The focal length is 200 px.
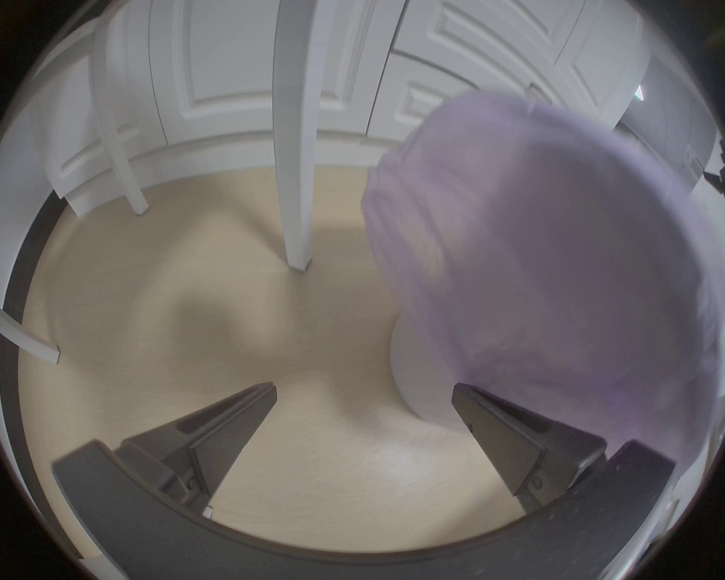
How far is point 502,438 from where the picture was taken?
47 millimetres

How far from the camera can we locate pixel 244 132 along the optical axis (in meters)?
0.271

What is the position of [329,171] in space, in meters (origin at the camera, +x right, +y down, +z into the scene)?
(-0.072, -0.262, 0.388)

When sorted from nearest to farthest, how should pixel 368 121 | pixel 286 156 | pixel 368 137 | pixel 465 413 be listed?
pixel 465 413
pixel 286 156
pixel 368 121
pixel 368 137

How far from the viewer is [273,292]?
23.0cm

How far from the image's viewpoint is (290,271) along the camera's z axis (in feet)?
0.816

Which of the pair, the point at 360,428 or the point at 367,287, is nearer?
the point at 360,428

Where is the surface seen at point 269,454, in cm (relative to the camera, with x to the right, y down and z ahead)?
(-9.1, 16.2, 14.7)

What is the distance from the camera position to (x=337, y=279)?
0.849ft

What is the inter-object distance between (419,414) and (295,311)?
18.9 centimetres

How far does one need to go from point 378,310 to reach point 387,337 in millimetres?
37

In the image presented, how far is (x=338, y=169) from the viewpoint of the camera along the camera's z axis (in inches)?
15.78

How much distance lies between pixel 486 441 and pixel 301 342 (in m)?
0.193

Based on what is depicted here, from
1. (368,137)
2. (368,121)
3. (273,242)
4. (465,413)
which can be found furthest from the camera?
(368,137)

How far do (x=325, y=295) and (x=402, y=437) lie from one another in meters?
0.190

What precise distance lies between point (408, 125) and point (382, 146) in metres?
0.075

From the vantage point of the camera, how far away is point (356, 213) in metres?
0.335

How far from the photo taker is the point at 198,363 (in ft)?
0.553

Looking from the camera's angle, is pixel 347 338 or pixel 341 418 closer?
pixel 341 418

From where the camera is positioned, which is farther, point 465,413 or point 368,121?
point 368,121

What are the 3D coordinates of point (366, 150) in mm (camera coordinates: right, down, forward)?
(11, -320, 385)

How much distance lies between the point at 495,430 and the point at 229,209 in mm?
403

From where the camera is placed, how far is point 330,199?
0.342 meters
